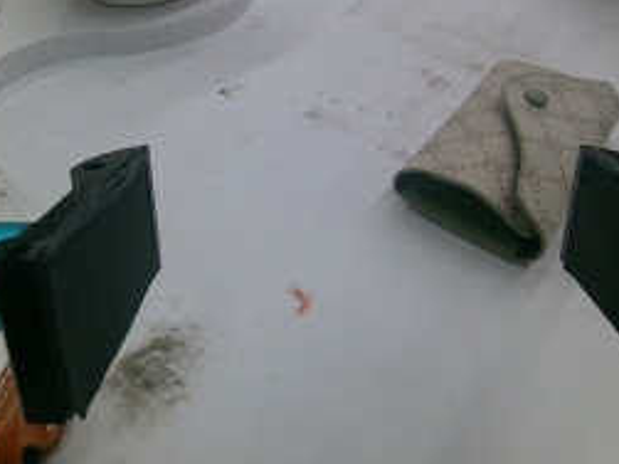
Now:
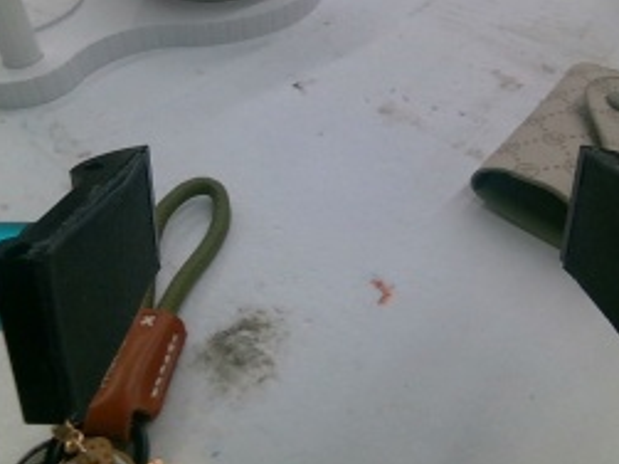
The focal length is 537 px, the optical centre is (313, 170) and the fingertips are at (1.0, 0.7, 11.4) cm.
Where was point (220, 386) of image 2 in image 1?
[127, 411]
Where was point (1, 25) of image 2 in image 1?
out of view
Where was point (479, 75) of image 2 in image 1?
[408, 75]
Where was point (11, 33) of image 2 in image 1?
out of view
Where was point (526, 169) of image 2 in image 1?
[445, 168]
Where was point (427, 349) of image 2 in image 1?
[346, 358]
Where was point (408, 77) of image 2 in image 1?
[337, 79]
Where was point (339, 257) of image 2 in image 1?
[258, 268]
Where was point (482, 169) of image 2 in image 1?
[403, 170]
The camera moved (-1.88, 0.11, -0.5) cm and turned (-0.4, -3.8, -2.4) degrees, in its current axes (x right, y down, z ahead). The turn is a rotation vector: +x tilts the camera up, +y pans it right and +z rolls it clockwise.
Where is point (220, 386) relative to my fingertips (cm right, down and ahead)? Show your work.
Match in image 1: (127, 411)
Lens distortion: small
With the camera's turn undone = (127, 411) rotated by (0.4, 3.8, 2.4) degrees = (157, 394)
Shift in x = 157 - 220 = -63 px
Pixels from centre = 157 - 313 = -156 px
Depth = (focal length · move right - pixels from centre · move ahead) / shift = (537 · (-1.88) - (-156) · (-0.5)) / (-63) = (-1009.56 - 78) / (-63) = -1087.56 / (-63) = 17.3 cm
Right of the camera = (x - centre x) · depth / focal length = (220 - 313) · 17.3 / 537 = -3.0 cm
Down from the camera = (y - centre y) · depth / focal length = (386 - 170) · 17.3 / 537 = 7.0 cm
Offset = (right, down, depth) - fingertips = (-3.0, 7.0, 17.3) - (1.0, 0.7, 11.4) = (-4.0, 6.3, 5.9) cm
Is that point where the fingertips would close? no
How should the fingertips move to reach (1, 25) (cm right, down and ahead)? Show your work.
Match in image 1: out of view, so can't triangulate
Depth by eye ≈ 26.9 cm
Right of the camera ≈ -15.8 cm
Down from the camera ≈ -7.3 cm
Offset = (right, down, depth) - fingertips = (-15.8, -7.3, 26.9) - (1.0, 0.7, 11.4) = (-16.8, -8.0, 15.5) cm
Is that point where the fingertips would close? no
